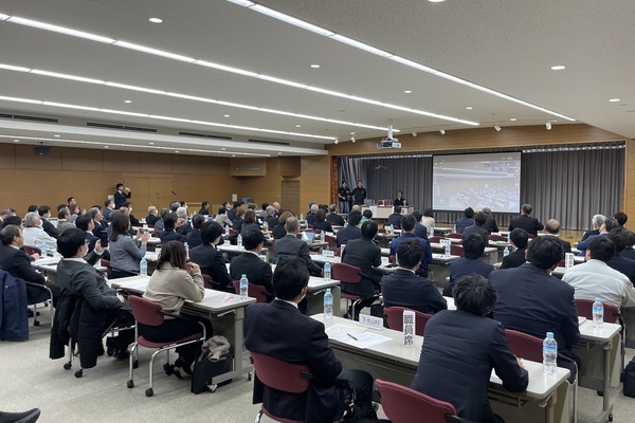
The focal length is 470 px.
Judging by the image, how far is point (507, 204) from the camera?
15734 mm

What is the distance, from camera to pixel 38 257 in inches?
253

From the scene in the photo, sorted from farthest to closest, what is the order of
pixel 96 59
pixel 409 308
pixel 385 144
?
1. pixel 385 144
2. pixel 96 59
3. pixel 409 308

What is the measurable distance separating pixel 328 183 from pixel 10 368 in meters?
15.6

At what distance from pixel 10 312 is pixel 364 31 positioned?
5040 millimetres

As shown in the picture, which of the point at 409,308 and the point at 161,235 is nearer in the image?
the point at 409,308

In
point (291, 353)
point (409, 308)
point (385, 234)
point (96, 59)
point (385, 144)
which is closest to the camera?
point (291, 353)

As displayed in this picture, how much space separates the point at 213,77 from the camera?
26.1ft

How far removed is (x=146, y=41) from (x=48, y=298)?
3404 mm

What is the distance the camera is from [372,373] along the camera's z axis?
334 centimetres

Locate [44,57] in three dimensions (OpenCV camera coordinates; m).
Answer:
(-3.88, -2.19, 6.73)

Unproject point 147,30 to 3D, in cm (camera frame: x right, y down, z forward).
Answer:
(-198, -211, 550)

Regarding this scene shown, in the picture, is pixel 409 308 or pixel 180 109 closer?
pixel 409 308

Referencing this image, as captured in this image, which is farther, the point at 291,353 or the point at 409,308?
the point at 409,308

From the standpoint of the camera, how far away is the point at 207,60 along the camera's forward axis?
6859 millimetres

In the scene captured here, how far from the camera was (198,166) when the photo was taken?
884 inches

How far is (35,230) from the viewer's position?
7703 millimetres

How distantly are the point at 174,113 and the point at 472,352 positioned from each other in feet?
36.2

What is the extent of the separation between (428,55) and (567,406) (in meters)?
4.28

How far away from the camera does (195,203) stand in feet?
70.9

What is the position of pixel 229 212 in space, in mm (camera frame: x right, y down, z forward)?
(-2578, 15, 13805)

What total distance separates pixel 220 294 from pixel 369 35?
309 centimetres

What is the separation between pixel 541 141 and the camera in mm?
13984
